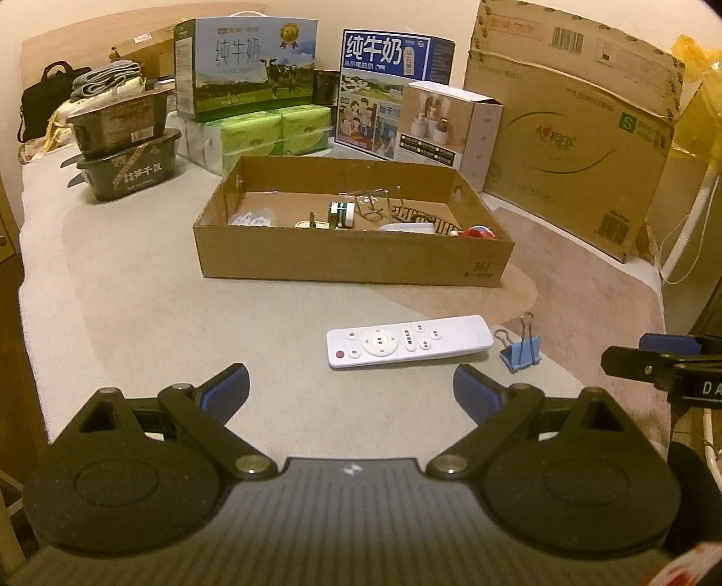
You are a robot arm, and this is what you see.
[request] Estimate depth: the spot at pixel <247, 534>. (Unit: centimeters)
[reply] 4.1 centimetres
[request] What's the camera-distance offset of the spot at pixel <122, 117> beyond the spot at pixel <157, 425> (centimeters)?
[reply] 32.7 centimetres
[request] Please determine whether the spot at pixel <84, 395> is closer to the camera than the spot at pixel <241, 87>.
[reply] Yes
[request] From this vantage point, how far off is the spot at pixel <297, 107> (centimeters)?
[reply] 63.6 centimetres
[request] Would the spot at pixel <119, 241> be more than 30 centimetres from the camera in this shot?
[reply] Yes
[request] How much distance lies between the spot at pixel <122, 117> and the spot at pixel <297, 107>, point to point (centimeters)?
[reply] 36.2 centimetres
